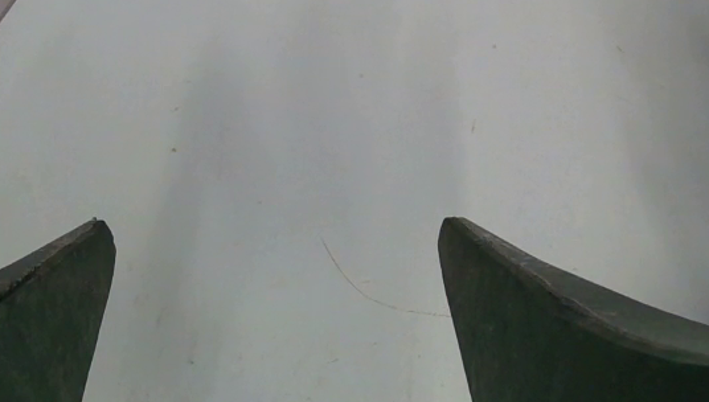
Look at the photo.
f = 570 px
Query: Let me know the depth of pixel (606, 380).
Result: 7.9 cm
Query: Along the viewing direction, how far away is pixel (688, 312)?
Result: 27.1 cm
Query: Camera-to-pixel (29, 68) range?
Result: 31.1 cm
Query: What's the depth of pixel (587, 180) in this frame?
Result: 30.4 cm
Query: Calculate the distance from pixel (597, 24) to pixel (344, 127).
Result: 18.3 cm
Query: Find the depth of pixel (597, 24).
Result: 37.1 cm
Query: Give me the depth of pixel (498, 132).
Result: 31.6 cm
